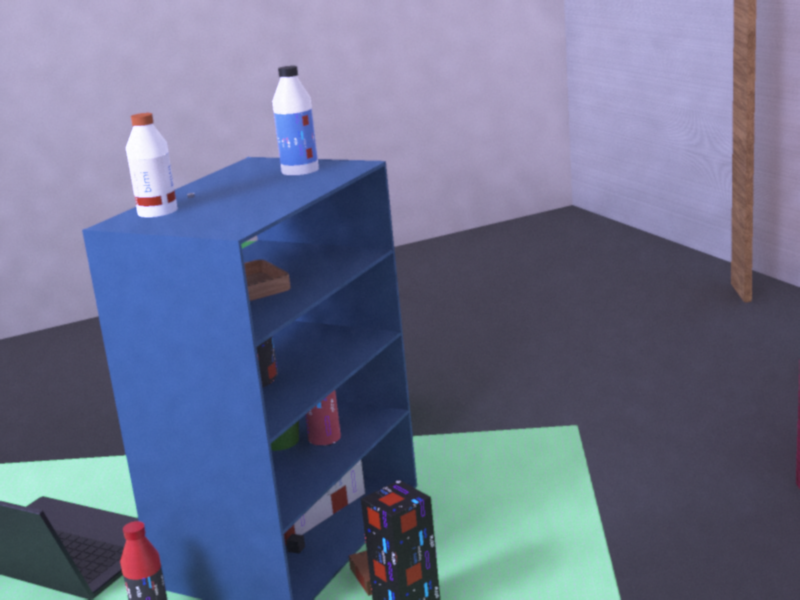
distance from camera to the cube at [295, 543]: 1.9 meters
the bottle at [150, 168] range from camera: 1.6 meters
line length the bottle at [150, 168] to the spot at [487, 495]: 0.8 meters
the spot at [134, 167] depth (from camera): 1.6 meters
